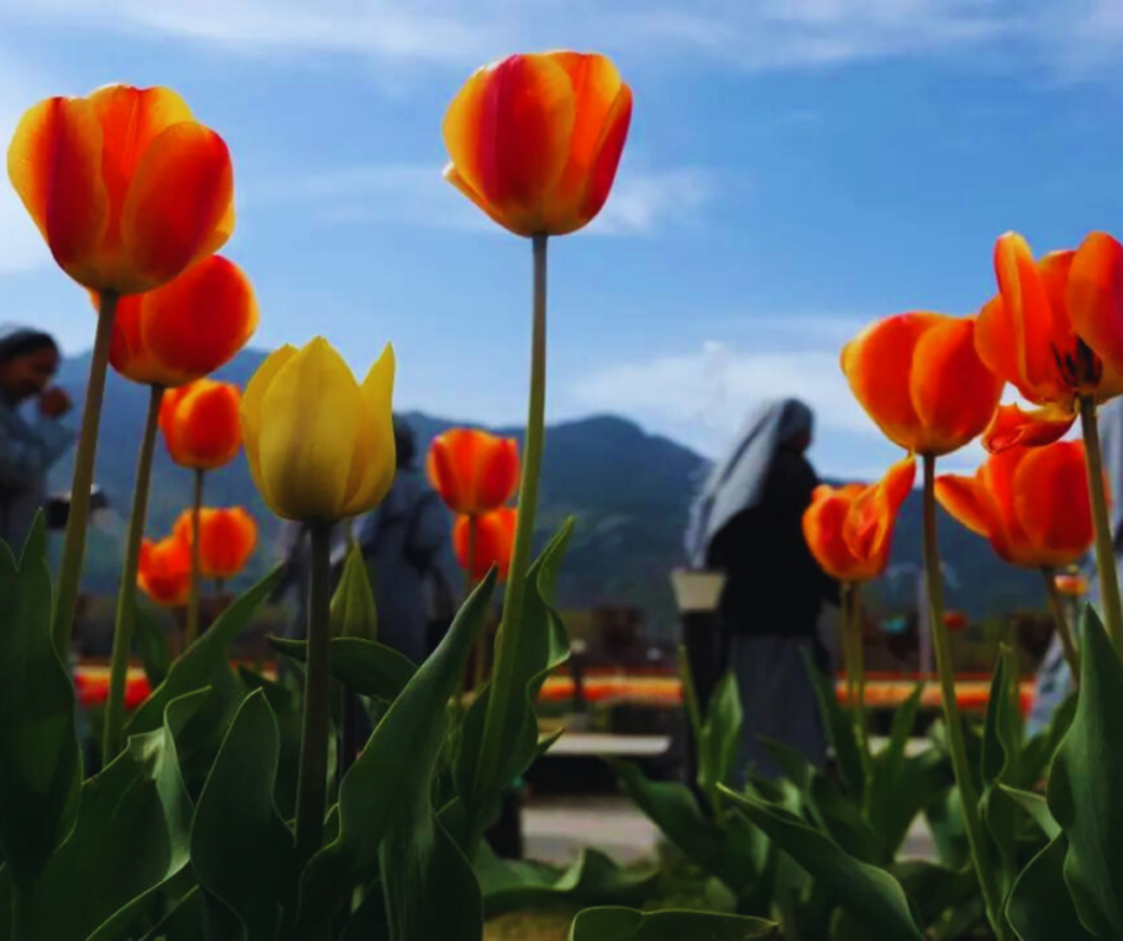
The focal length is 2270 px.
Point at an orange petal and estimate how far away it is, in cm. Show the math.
Pixel: (63, 181)
Opposite edges: (47, 100), (84, 284)
Span in the image = sqrt((84 - 47)^2 + (284 - 100)^2) = 188 px
Real span: about 6.8 cm
Distance = focal length * real span / span in the image = 2270 * 6.8 / 188 = 82.1 cm
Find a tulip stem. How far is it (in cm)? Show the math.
Pixel: (516, 573)
Opposite edges: (473, 854), (543, 235)
Span in the image = sqrt((543 - 473)^2 + (854 - 235)^2) = 623 px
Real span: about 23.0 cm
Distance = focal length * real span / span in the image = 2270 * 23.0 / 623 = 83.8 cm
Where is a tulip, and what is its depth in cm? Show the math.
Pixel: (316, 487)
Opposite edges: (307, 855), (320, 342)
Span in the image = sqrt((320 - 307)^2 + (855 - 342)^2) = 513 px
Real span: about 16.5 cm
Distance = focal length * real span / span in the image = 2270 * 16.5 / 513 = 73.0 cm
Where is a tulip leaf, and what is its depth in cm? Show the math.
Pixel: (396, 783)
Opposite edges: (297, 932), (490, 573)
Span in the image = sqrt((490 - 297)^2 + (932 - 573)^2) = 408 px
Real span: about 13.4 cm
Distance = focal length * real span / span in the image = 2270 * 13.4 / 408 = 74.6 cm
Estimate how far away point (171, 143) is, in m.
0.82
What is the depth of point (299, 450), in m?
0.73
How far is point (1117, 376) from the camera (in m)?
0.85
